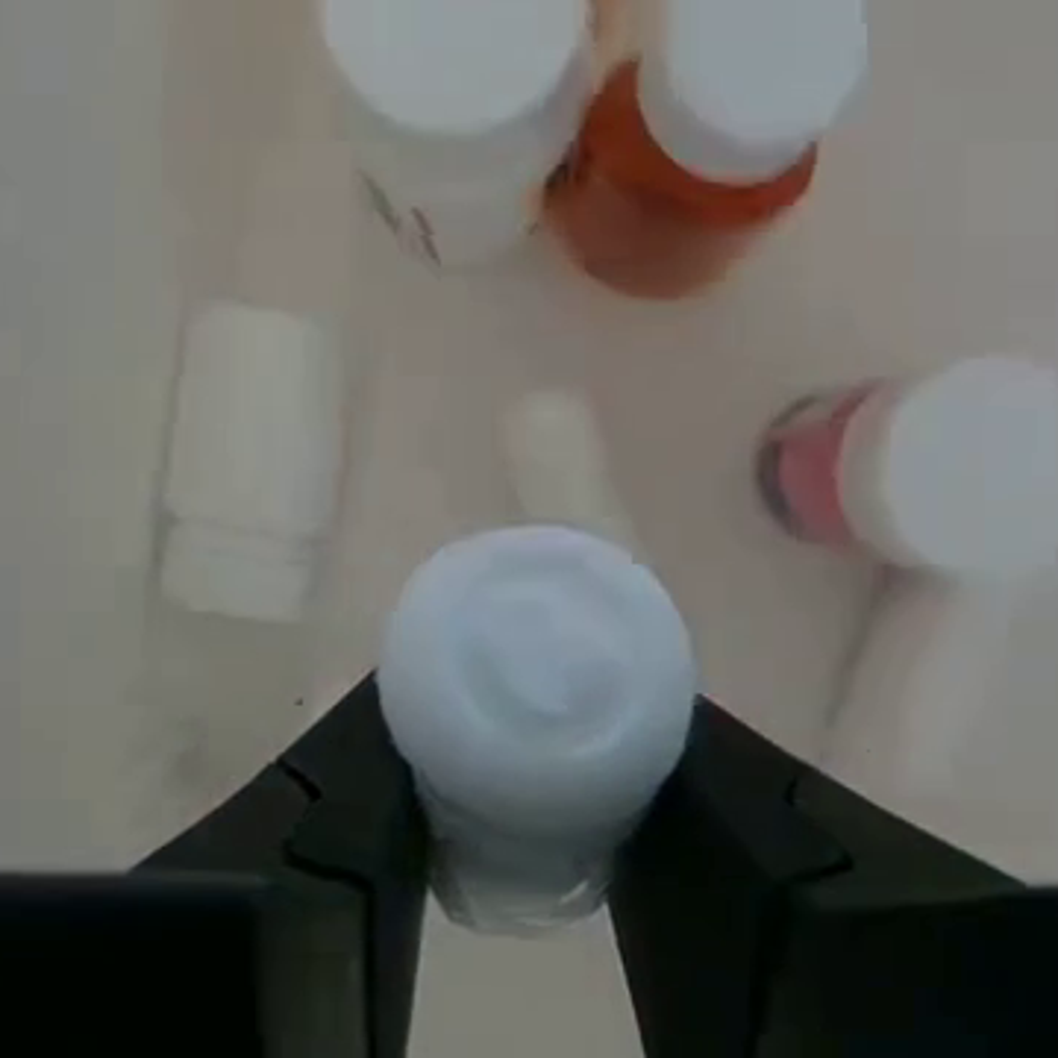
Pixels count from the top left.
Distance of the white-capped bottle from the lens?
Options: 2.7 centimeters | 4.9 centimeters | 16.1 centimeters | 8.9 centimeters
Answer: 16.1 centimeters
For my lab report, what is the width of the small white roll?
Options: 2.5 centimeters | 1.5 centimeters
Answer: 2.5 centimeters
